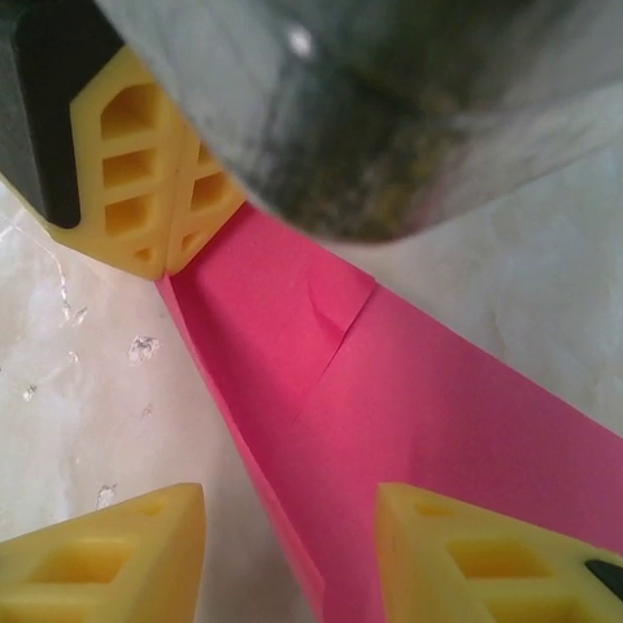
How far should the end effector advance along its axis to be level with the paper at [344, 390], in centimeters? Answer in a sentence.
The forward offset of the paper at [344, 390] from the gripper's fingertips along the tool axis is 4.7 cm.
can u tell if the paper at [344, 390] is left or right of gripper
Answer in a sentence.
In this image, the paper at [344, 390] sits on the gripper's right.
